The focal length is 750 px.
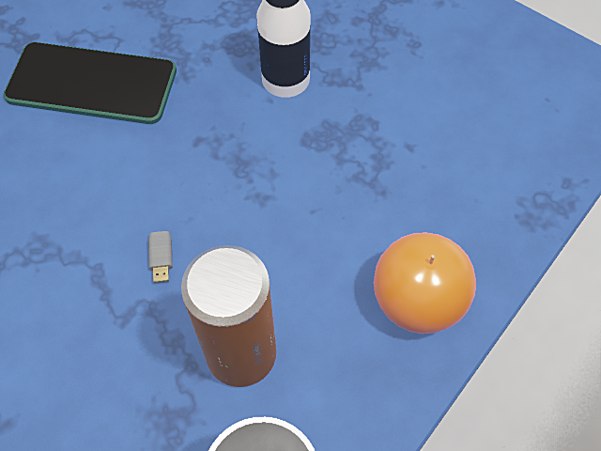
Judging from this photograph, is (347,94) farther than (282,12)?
Yes

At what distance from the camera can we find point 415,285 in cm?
52.3

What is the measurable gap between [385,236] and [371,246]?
0.015 m

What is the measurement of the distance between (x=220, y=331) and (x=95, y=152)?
10.86 inches

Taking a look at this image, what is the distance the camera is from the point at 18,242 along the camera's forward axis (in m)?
0.614

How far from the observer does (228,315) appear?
0.439 meters

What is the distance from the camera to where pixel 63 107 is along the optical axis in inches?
26.36

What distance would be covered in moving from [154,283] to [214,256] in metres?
0.151

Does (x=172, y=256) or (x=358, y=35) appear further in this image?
(x=358, y=35)

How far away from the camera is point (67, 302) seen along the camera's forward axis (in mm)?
588

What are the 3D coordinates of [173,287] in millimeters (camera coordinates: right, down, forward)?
(-101, 49, 594)

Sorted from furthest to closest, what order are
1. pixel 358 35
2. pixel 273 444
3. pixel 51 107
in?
pixel 358 35, pixel 51 107, pixel 273 444

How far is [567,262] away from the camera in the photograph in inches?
57.36

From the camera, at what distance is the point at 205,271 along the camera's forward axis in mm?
453

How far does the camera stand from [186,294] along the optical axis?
447 millimetres

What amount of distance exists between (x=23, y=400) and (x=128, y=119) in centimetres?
25.6

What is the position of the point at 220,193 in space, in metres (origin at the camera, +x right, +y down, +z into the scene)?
(-0.068, -0.027, 0.635)

